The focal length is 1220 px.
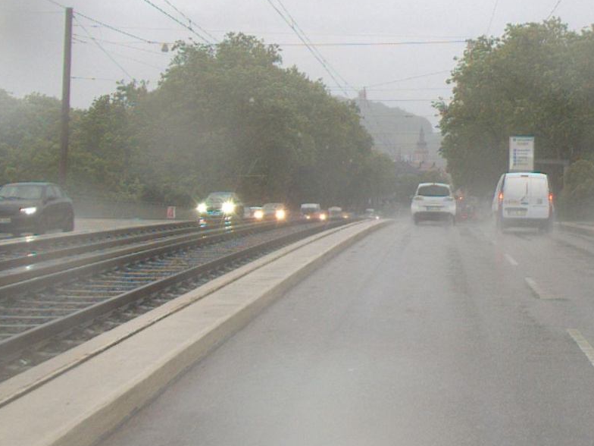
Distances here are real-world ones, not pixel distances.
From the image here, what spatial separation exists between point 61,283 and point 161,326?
17.9ft

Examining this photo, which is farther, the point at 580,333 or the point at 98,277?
the point at 98,277

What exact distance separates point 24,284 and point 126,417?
362 inches

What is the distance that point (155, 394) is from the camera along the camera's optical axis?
837cm

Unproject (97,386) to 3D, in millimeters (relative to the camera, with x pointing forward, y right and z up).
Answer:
(7920, -1222, -963)

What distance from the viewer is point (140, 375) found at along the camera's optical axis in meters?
8.42

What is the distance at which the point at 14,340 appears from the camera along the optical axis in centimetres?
1164

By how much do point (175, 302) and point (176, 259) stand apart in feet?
29.9

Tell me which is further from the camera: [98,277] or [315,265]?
[315,265]

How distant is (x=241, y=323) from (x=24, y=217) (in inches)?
926

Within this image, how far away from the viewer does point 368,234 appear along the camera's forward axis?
32605 millimetres

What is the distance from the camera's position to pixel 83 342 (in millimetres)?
10990

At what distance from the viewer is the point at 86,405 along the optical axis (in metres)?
7.35

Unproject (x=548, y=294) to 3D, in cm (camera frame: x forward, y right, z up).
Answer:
(1508, 312, -86)

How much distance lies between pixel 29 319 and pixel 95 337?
6.29 feet

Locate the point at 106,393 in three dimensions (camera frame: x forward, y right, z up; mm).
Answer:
(7652, -1129, -968)

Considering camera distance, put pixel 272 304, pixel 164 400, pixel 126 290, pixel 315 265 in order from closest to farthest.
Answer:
1. pixel 164 400
2. pixel 272 304
3. pixel 126 290
4. pixel 315 265

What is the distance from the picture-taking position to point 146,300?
46.6 ft

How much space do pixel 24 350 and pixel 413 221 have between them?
38515 mm

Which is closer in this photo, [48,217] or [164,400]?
[164,400]

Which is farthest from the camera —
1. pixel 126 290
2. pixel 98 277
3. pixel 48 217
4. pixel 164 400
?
pixel 48 217

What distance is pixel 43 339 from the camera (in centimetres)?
1062

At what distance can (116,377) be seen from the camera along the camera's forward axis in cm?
820
